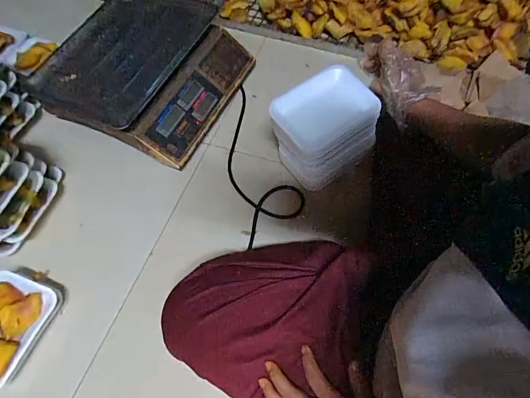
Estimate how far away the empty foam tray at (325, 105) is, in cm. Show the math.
Endpoints: (287, 136), (370, 90)
Actual size ≈ 15.4 cm
Size in the image = √((370 − 287)² + (136 − 90)²) = 95 px
Focal length ≈ 350 px
Depth = focal length × actual size / size in the image = 350 × 15.4 / 95 = 56.7 cm
